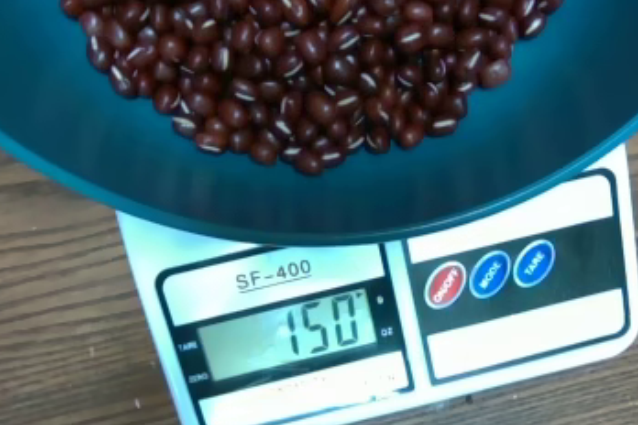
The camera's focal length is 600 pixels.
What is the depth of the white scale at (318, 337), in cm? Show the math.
Real size ≈ 15.2 cm
Opposite edges: (153, 336), (636, 271)
Size in pixels = √((636 − 153)² + (336 − 271)²) = 487 px
Depth = focal length × real size ÷ size in pixels = 600 × 15.2 ÷ 487 = 18.7 cm
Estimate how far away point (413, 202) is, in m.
0.12
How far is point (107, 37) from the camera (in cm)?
13.8
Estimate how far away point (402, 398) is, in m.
0.19
